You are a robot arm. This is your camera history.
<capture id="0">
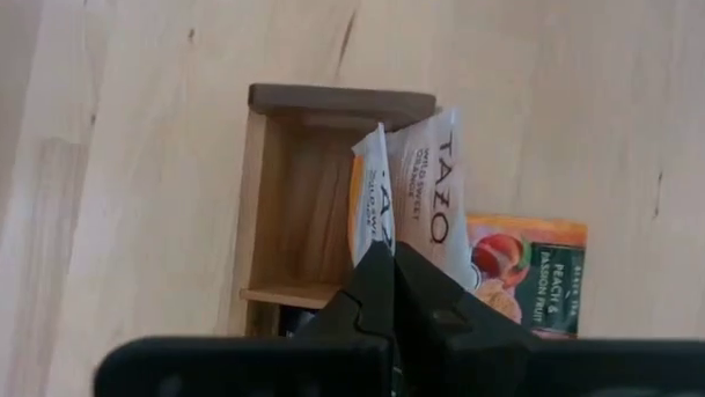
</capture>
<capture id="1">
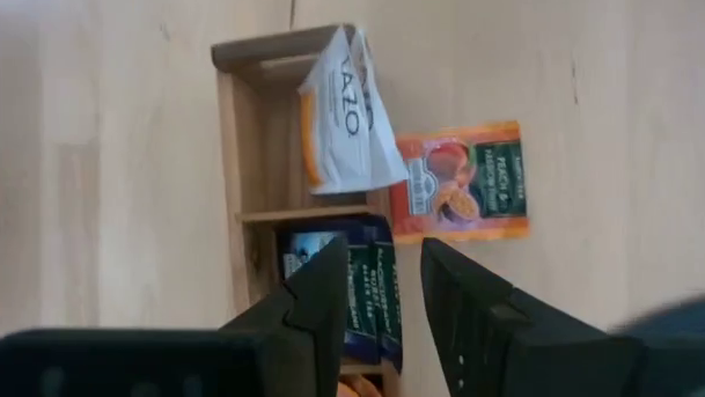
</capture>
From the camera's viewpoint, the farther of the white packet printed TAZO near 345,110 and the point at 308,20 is the point at 308,20.
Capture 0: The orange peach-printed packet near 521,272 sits 185 mm from the camera.
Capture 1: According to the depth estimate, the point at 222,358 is 34 mm from the camera.
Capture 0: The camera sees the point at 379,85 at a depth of 197 mm.
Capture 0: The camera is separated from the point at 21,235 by 214 mm.
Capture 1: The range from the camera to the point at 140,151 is 248 mm.
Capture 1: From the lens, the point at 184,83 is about 245 mm away.
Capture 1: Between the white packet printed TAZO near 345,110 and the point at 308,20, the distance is 108 mm.
